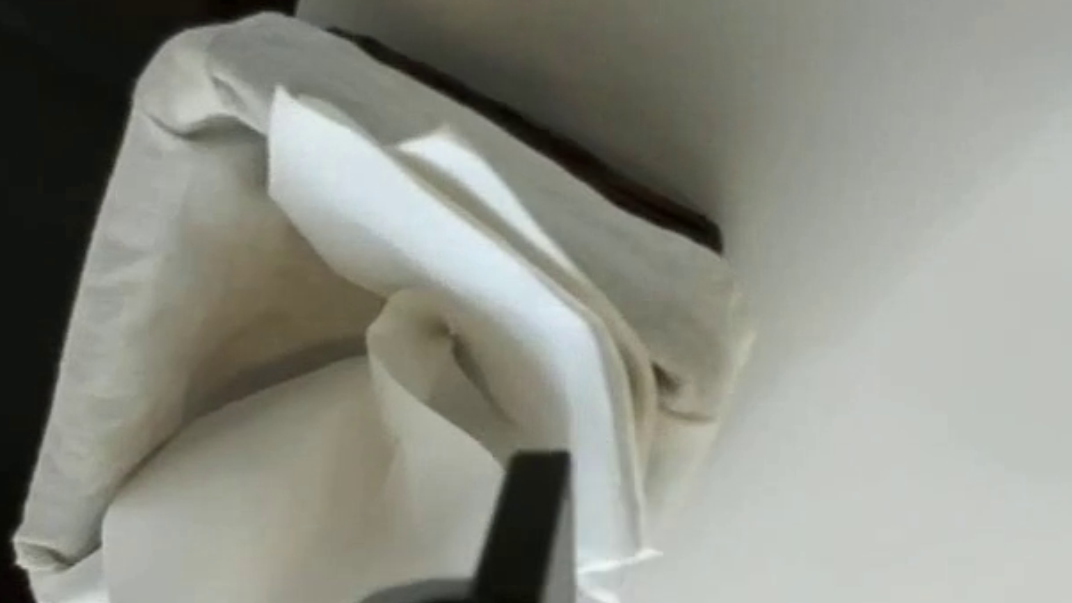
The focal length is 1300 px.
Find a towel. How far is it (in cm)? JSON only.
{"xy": [256, 431], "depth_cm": 33.8}
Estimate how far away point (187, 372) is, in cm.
33.2
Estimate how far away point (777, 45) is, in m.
0.33
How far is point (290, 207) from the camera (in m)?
0.31
